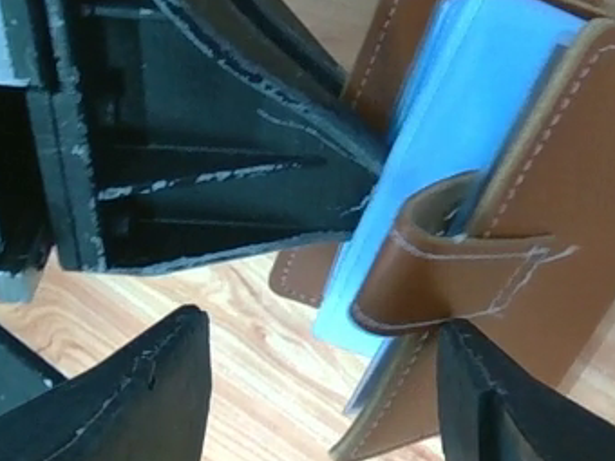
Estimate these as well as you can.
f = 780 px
the spot at x=492, y=244 depth (m): 0.142
distance the spot at x=445, y=188 to the spot at x=161, y=221 (m): 0.068
the spot at x=161, y=221 depth estimate (m): 0.178
est. distance the spot at x=422, y=46 to the spot at x=498, y=367 (m): 0.079
